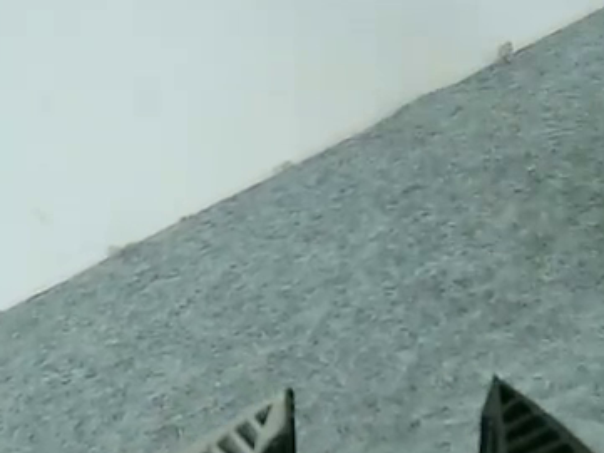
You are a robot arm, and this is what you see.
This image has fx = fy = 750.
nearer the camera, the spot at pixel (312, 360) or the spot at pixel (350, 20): spot at pixel (312, 360)
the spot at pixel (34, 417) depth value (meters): 0.369
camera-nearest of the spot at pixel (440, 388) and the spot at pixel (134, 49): spot at pixel (440, 388)
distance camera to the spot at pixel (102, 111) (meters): 0.451
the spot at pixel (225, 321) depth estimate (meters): 0.388
